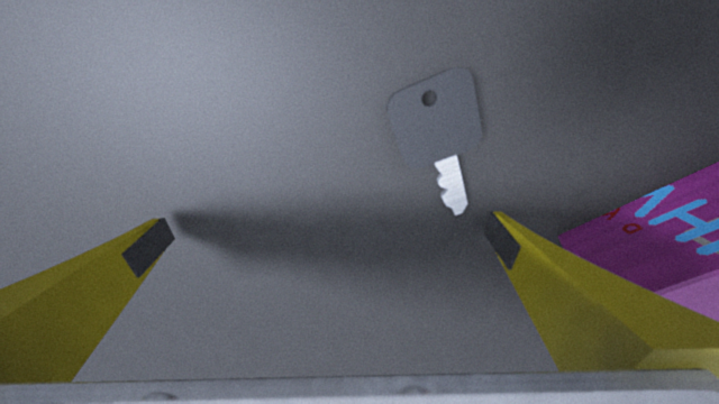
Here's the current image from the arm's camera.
I need the actual distance from the spot at (49,222) to the key at (438,127), not the on-screen one.
Answer:
133 mm
How far away does the key at (438,127) sit from the point where this was shot?
Answer:
69 mm
Is the camera more than 60 mm away from the spot at (376,193)?
Answer:
Yes
Quick one: the spot at (1,46) nearer the lens than the spot at (32,201)?
Answer:
Yes
Can you measure the spot at (32,201) to the spot at (116,124)?
Answer:
47 mm
